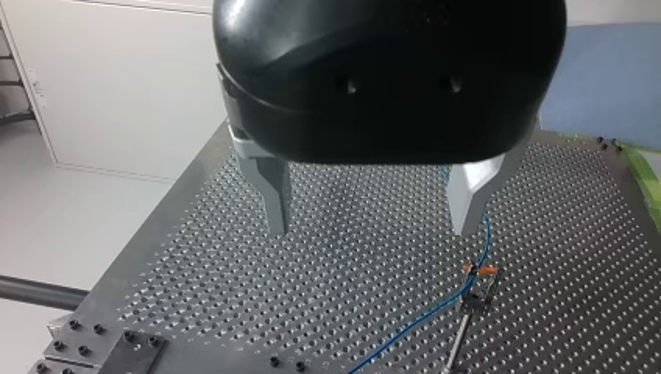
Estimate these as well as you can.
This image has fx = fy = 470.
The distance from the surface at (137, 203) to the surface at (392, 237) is 140.5cm.
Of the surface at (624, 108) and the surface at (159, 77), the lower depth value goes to the surface at (624, 108).
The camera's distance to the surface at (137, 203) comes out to 183.6cm.
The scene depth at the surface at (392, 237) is 71.9cm.
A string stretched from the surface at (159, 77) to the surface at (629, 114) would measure 141.0cm.
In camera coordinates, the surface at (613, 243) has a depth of 73.6cm.
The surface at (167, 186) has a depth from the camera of 193.4cm.
